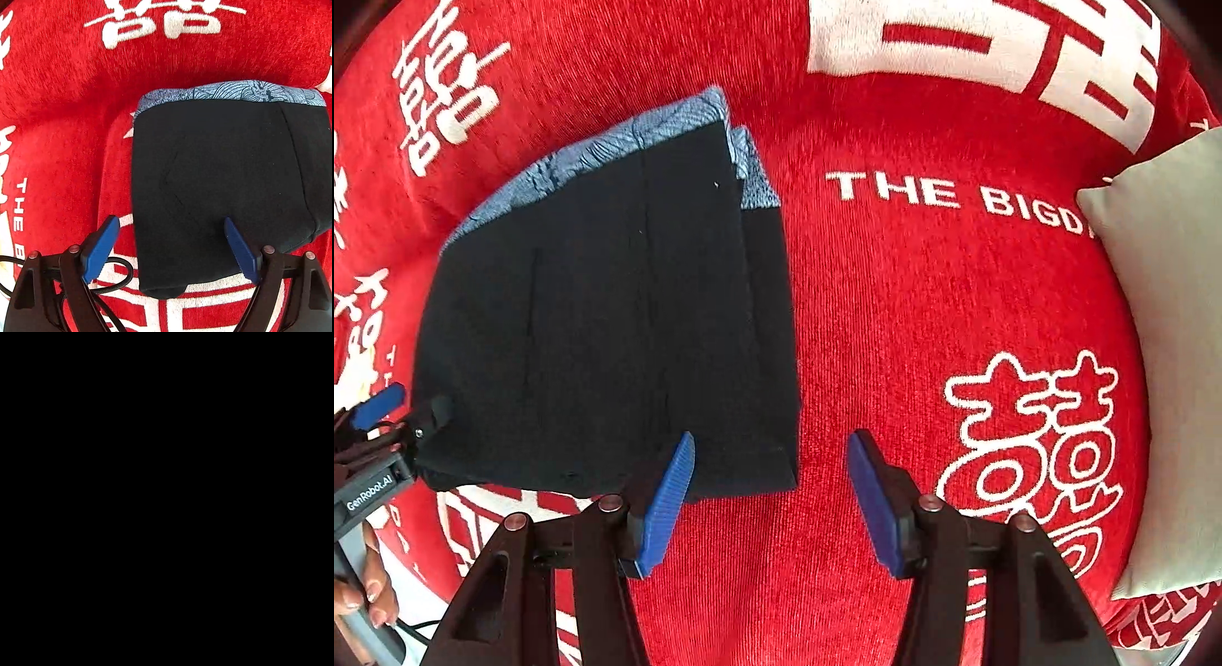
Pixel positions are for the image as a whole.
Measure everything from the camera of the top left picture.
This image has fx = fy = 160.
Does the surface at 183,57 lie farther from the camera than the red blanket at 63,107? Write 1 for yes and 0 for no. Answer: 0
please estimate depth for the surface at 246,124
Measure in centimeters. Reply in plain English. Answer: In camera coordinates, the surface at 246,124 has a depth of 14.7 centimeters.
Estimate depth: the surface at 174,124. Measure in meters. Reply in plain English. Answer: The depth of the surface at 174,124 is 0.156 meters.
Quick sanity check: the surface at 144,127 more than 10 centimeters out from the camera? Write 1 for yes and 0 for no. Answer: 1
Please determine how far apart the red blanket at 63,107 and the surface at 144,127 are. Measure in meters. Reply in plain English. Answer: A string stretched from the red blanket at 63,107 to the surface at 144,127 would measure 0.192 meters.
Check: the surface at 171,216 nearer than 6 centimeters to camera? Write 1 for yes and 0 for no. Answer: 0
